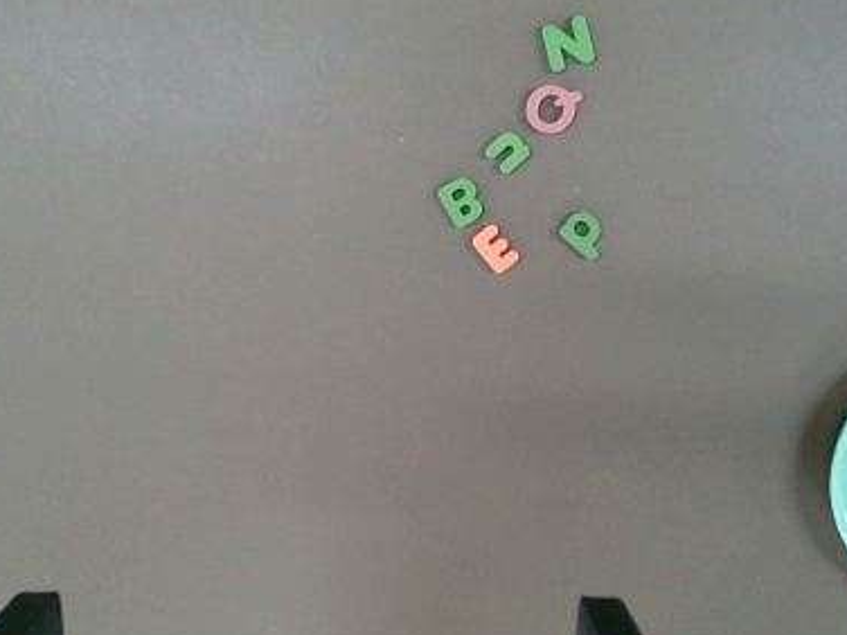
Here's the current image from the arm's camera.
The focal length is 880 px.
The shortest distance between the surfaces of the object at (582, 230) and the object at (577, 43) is 10 centimeters.
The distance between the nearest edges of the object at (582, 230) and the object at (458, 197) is 5 centimeters.
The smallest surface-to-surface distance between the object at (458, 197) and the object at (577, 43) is 9 centimeters.
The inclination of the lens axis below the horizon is 79 deg.
